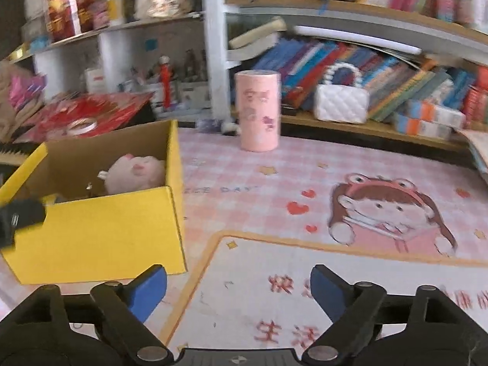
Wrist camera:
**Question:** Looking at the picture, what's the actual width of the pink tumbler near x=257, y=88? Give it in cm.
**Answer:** 8.6 cm

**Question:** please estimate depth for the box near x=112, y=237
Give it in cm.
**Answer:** 28.5 cm

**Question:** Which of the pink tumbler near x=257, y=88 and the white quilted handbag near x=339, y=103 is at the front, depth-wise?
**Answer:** the pink tumbler

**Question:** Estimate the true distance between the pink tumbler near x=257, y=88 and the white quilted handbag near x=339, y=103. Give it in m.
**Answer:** 0.214 m

